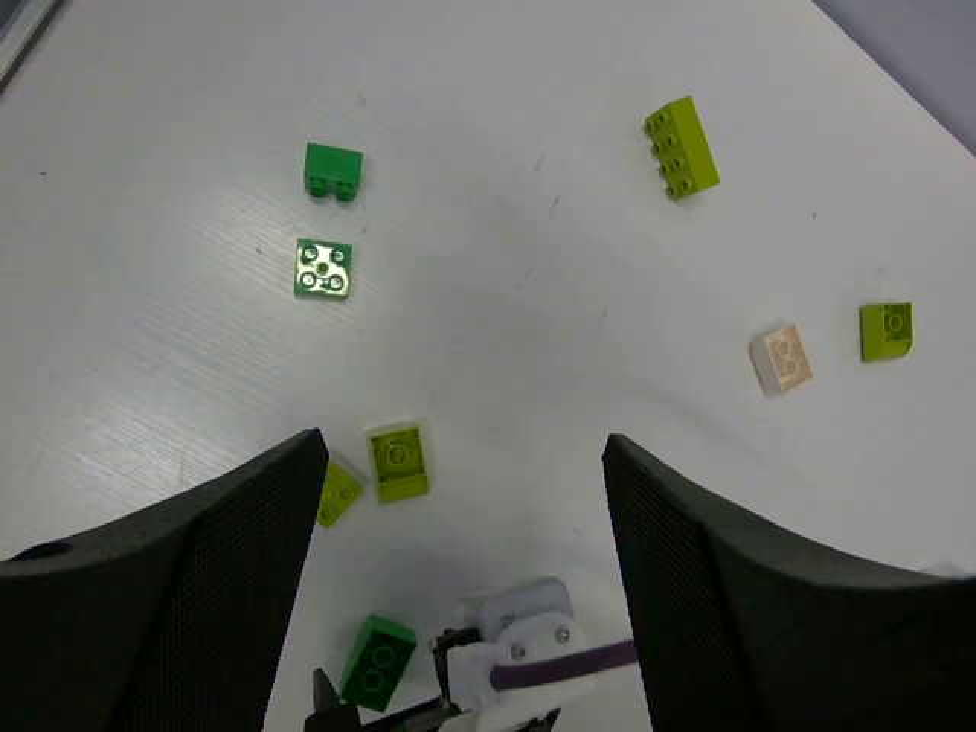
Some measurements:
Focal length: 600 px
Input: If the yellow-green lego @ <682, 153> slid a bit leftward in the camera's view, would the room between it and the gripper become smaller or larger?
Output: Smaller.
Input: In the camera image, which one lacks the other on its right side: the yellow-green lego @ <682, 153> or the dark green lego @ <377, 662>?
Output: The yellow-green lego.
